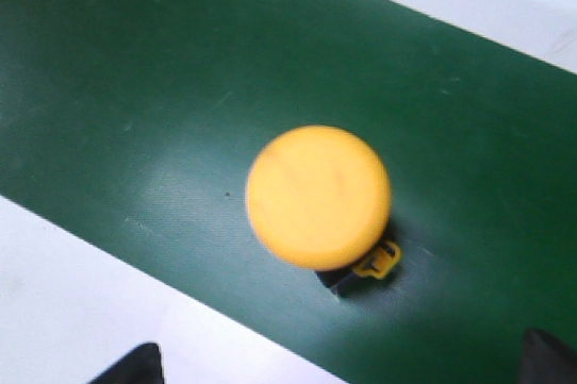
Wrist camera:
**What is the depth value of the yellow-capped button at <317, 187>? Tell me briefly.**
It's roughly 13.2 cm from the lens.

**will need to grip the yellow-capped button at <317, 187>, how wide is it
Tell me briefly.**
I'd say 3.6 cm.

